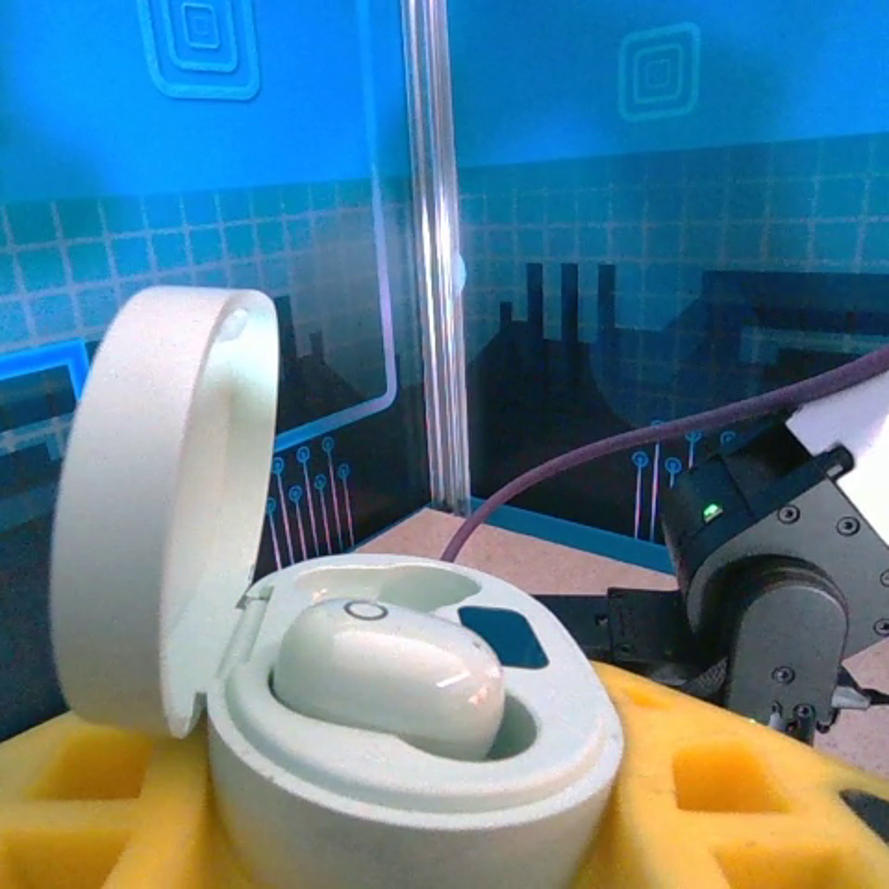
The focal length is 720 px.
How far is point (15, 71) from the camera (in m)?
0.51
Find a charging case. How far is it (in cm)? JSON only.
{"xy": [130, 610], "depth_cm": 5.1}
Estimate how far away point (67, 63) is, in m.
0.54
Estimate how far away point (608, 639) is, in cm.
26.5
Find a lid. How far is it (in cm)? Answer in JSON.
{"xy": [163, 489], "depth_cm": 4.8}
